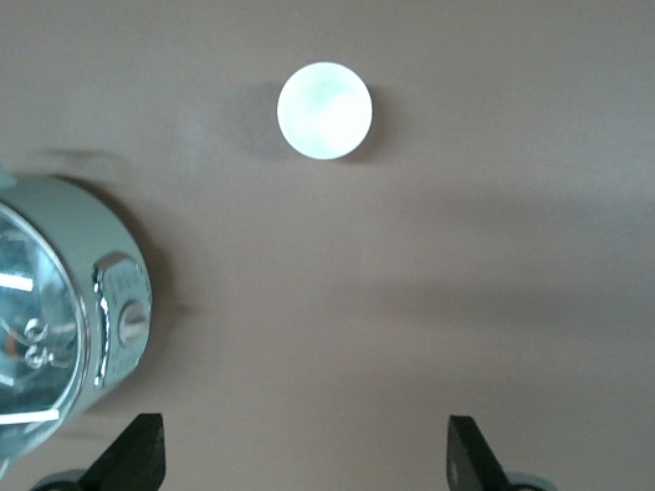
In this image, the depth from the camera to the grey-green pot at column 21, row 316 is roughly 469 mm.
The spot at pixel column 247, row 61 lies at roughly 475 mm from the camera.
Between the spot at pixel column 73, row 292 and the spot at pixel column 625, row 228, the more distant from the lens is the spot at pixel column 625, row 228.
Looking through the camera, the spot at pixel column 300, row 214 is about 493 mm away.
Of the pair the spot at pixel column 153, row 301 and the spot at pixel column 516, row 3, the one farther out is the spot at pixel column 153, row 301.
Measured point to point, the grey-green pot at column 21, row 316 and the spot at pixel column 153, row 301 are 122 mm apart.
